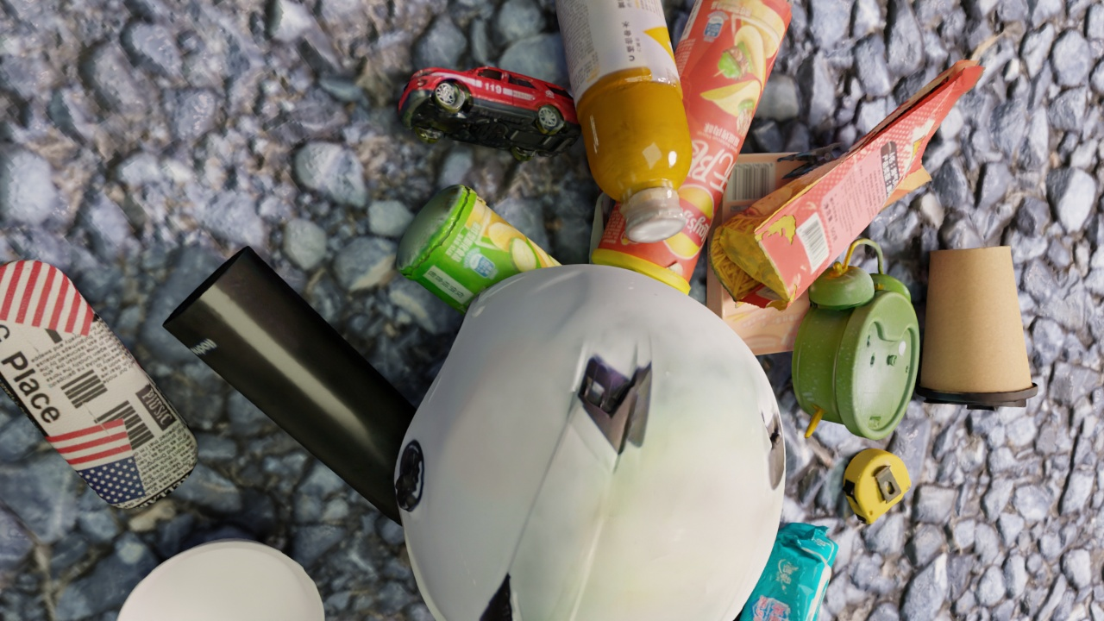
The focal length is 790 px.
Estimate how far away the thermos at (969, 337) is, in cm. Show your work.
Opposite edges: (978, 247), (978, 408)
True size parallel to the image plane ≈ 13.7 cm
Size in pixels = 408 - 247 = 161 px
Distance from the camera = focal length × true size / size in pixels = 790 × 13.7 / 161 = 67.2 cm
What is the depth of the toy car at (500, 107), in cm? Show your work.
Opposite edges: (400, 97), (581, 133)
True size parallel to the image plane ≈ 12.0 cm
Size in pixels = √((581 - 400)² + (133 - 97)²) = 185 px
Distance from the camera = focal length × true size / size in pixels = 790 × 12.0 / 185 = 51.2 cm
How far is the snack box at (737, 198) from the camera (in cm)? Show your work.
Opposite edges: (758, 153), (757, 355)
True size parallel to the image plane ≈ 15.8 cm
Size in pixels = √((758 - 757)² + (355 - 153)²) = 202 px
Distance from the camera = focal length × true size / size in pixels = 790 × 15.8 / 202 = 61.8 cm
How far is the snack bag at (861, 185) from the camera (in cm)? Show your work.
Opposite edges: (709, 258), (981, 71)
True size parallel to the image plane ≈ 23.7 cm
Size in pixels = √((981 - 709)² + (258 - 71)²) = 330 px
Distance from the camera = focal length × true size / size in pixels = 790 × 23.7 / 330 = 56.7 cm
